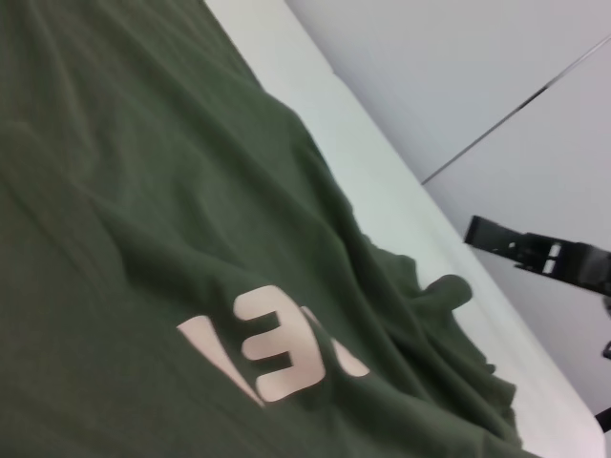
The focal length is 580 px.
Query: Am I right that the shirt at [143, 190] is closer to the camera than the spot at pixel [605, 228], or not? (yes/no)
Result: Yes
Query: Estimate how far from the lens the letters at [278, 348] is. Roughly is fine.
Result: 263 millimetres
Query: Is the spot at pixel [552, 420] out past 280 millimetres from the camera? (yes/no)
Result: Yes
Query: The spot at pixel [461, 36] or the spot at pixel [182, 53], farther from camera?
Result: The spot at pixel [461, 36]
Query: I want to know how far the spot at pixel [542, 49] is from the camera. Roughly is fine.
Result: 790 millimetres
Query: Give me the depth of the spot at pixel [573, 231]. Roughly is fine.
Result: 793 millimetres
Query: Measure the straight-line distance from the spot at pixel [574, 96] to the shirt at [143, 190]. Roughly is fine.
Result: 682 millimetres
